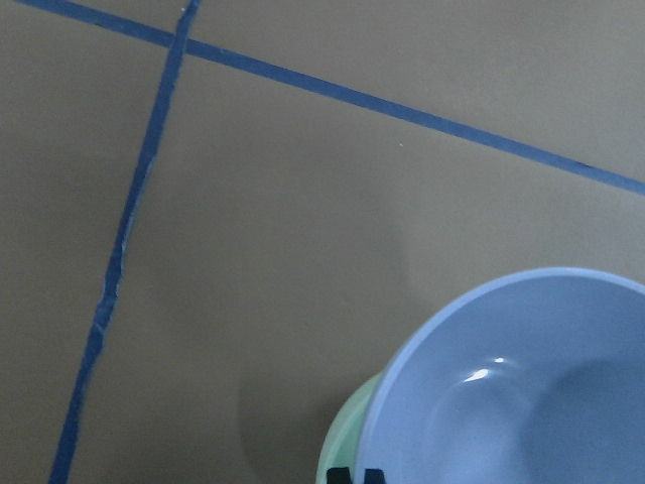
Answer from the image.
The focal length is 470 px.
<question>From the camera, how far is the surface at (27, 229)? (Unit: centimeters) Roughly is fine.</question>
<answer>The camera is 26 cm from the surface at (27, 229).</answer>
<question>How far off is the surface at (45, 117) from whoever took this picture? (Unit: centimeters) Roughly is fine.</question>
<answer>About 27 cm.</answer>
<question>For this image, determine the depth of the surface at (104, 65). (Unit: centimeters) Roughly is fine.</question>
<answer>28 cm from the camera.</answer>
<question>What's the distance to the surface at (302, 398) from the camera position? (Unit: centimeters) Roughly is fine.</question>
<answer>About 29 cm.</answer>
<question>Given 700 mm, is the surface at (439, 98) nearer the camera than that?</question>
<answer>yes</answer>
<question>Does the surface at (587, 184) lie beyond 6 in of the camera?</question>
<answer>yes</answer>
